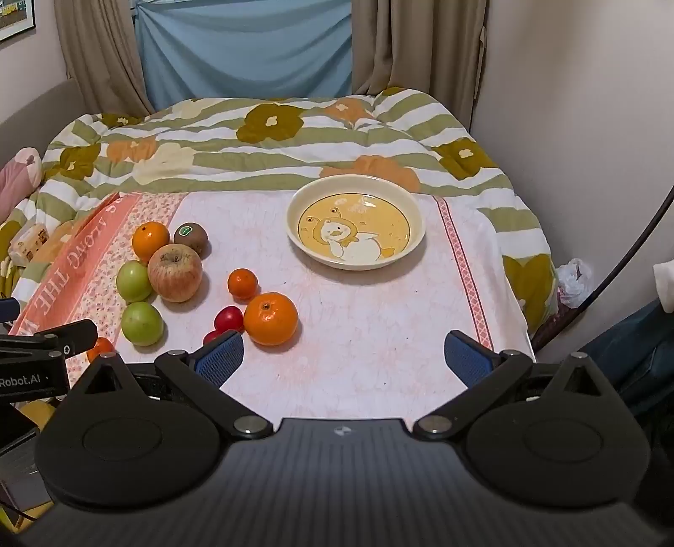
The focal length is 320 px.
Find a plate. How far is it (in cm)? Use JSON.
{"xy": [347, 221], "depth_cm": 47.0}
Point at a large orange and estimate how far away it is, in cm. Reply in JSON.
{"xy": [270, 318], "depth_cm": 31.3}
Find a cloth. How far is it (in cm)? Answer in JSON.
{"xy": [426, 46], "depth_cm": 113.1}
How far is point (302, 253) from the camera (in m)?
0.430
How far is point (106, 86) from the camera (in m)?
1.135
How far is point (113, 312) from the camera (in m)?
0.345
